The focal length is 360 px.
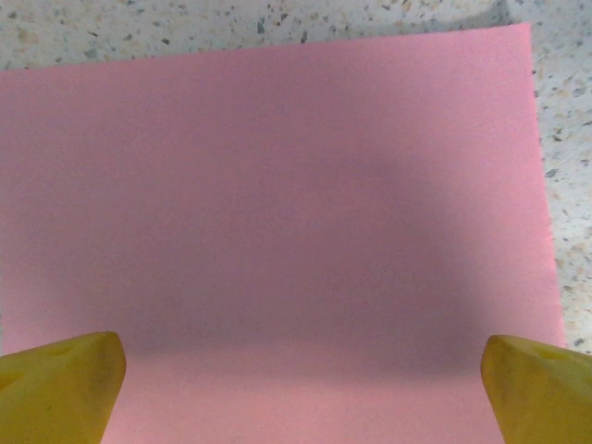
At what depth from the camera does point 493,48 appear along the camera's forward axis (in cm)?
12.9

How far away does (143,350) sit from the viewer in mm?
124

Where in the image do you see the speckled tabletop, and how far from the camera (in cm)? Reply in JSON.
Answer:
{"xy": [185, 23], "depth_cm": 13.1}

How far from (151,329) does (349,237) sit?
0.250 ft

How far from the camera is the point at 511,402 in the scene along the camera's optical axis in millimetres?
82

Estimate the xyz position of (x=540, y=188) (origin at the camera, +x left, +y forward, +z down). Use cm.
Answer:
(-8.6, 12.6, -1.2)

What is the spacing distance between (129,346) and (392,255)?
0.097m

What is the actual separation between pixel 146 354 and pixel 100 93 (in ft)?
0.311

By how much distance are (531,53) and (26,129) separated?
0.606 feet

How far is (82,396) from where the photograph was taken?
0.079 metres

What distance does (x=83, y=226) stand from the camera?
0.127 m

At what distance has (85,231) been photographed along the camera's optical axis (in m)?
0.127

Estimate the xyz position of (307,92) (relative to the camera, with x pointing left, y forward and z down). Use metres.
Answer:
(-0.004, 0.129, -0.046)

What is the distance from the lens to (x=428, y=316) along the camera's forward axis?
124 mm

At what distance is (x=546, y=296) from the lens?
0.406 feet
